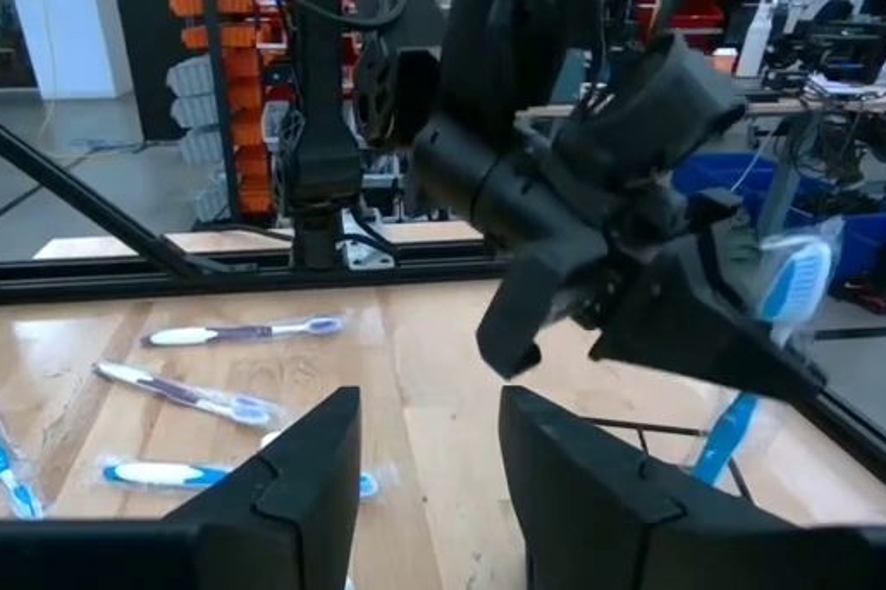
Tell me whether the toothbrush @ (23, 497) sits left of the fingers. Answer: Yes.
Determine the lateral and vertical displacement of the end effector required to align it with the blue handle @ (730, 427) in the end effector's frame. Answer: Right 14.2 centimeters, then down 7.4 centimeters.
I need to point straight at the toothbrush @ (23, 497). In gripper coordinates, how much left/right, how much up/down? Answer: Left 22.9 centimeters, then down 17.1 centimeters.
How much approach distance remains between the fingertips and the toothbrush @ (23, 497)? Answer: 18.1 centimeters.
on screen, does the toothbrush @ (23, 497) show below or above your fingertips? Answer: Below.
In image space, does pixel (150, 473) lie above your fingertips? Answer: No.
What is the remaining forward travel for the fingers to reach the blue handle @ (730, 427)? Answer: 10.9 centimeters.
